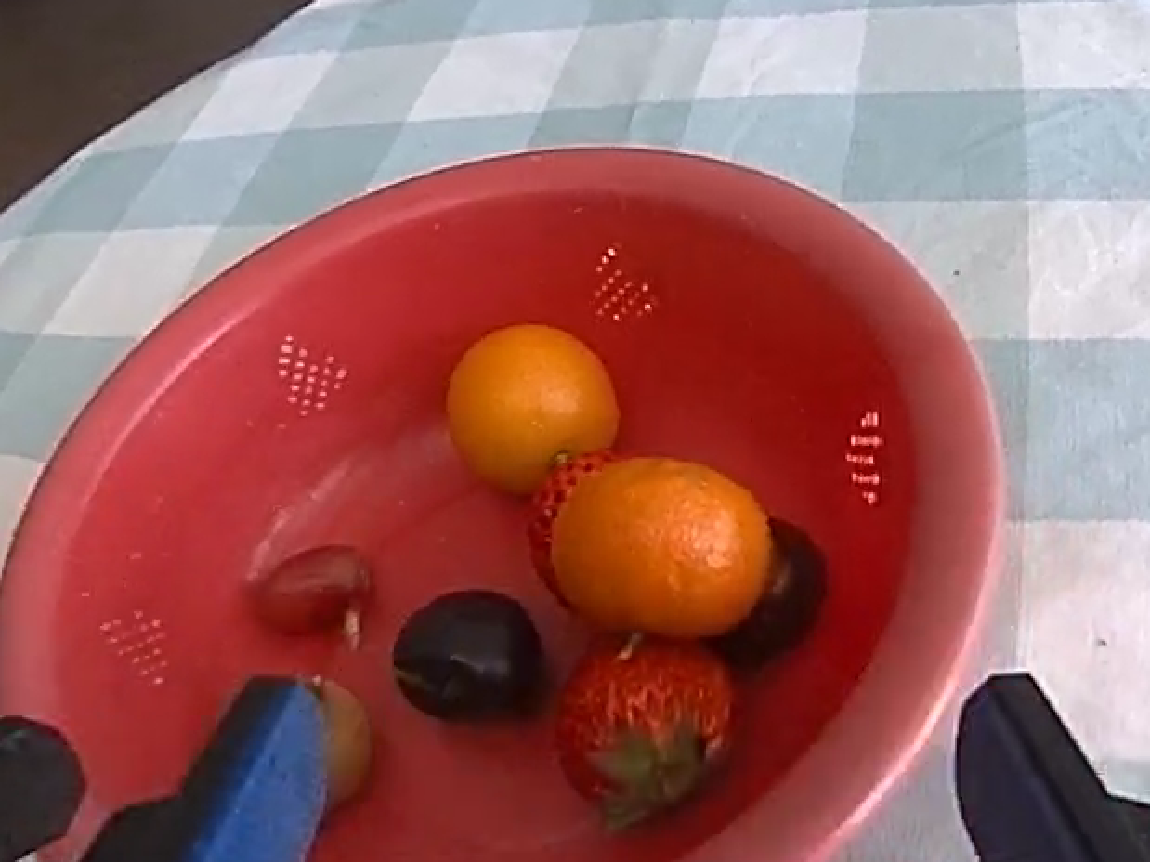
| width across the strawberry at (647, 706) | 1 inch |
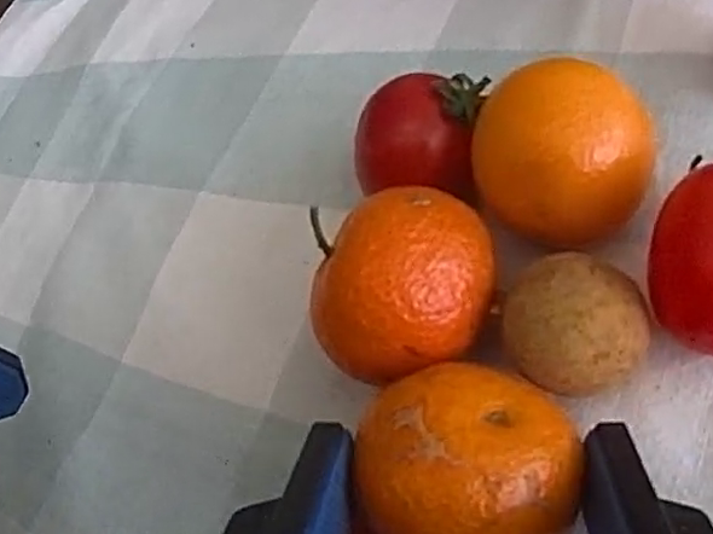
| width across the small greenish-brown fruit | 1 inch |
